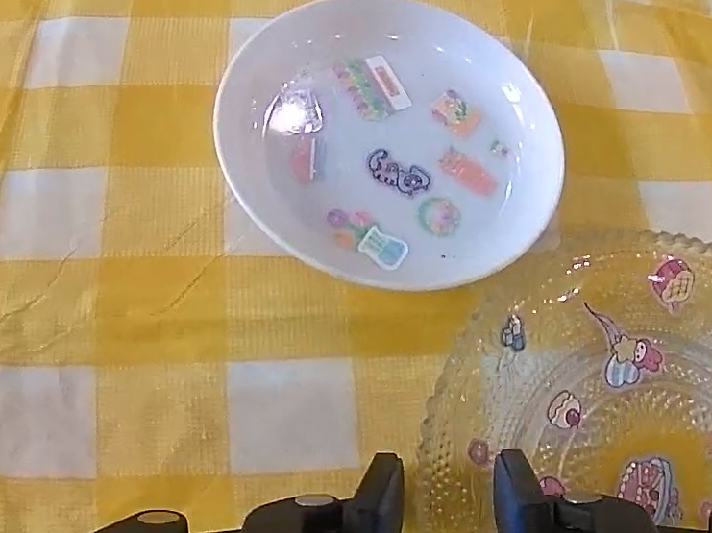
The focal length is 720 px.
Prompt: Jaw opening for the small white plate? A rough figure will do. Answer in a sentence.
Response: It measures about 0.10 meters.

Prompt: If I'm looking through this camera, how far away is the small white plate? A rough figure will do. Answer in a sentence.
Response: The depth is 0.20 meters.

